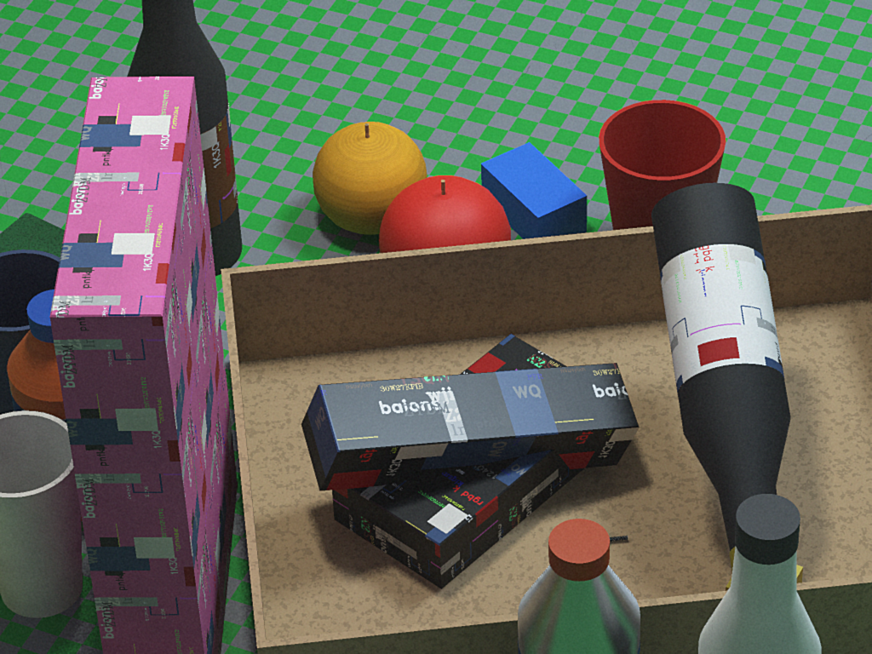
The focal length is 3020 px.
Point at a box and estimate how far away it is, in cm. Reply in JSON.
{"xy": [466, 422], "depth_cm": 169.7}
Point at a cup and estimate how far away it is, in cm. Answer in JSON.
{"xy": [38, 516], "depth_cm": 163.2}
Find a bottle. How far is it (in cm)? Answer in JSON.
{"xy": [723, 340], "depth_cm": 166.8}
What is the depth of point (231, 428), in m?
1.734
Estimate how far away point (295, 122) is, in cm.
201.4
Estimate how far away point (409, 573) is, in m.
1.708
